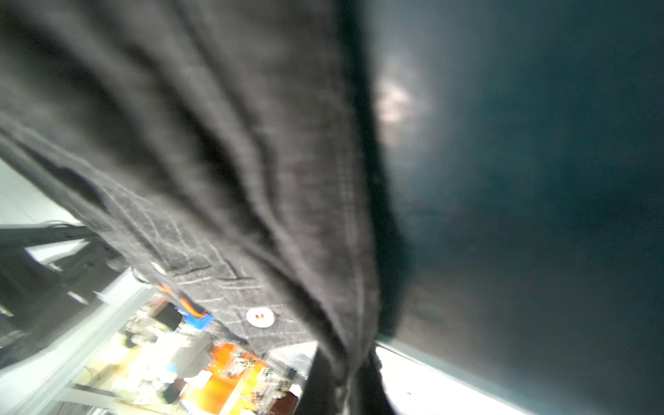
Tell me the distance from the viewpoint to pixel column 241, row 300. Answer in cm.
11.9
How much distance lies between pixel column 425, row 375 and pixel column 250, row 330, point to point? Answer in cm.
9.4
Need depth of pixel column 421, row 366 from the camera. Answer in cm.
10.3
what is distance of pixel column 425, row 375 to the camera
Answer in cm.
10.9
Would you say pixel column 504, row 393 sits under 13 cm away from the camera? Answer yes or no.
yes
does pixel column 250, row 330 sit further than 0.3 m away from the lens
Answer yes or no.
no
